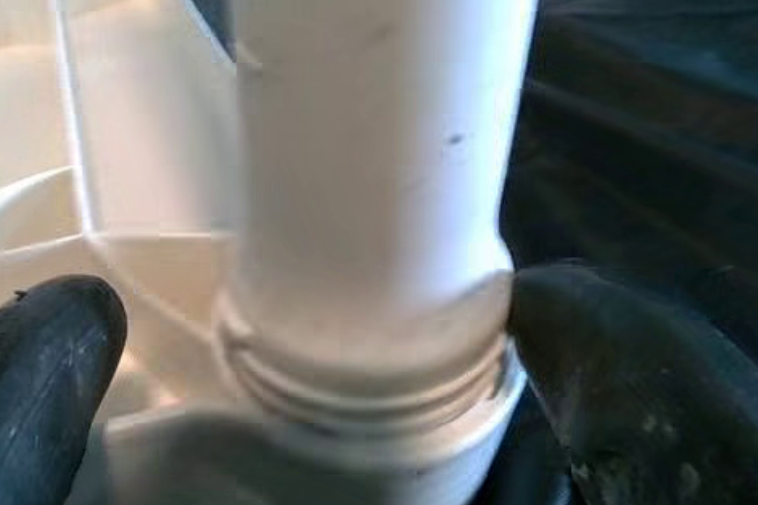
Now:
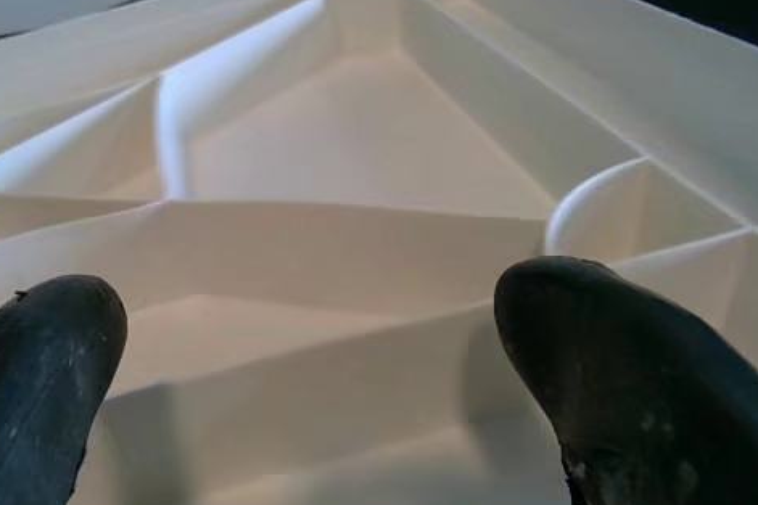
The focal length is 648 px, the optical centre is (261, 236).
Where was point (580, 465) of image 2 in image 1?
on the gripper
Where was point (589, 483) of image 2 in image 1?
on the gripper
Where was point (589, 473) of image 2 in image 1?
on the gripper
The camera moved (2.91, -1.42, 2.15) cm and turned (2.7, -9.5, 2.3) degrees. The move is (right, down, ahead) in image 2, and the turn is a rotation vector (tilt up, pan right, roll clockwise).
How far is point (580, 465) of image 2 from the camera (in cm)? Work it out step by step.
Same point in image 1: it moves with the camera, so can't triangulate
Estimated depth ≈ 8.0 cm
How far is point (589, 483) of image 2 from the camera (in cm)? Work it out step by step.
Same point in image 1: it moves with the camera, so can't triangulate
Estimated depth ≈ 7.7 cm
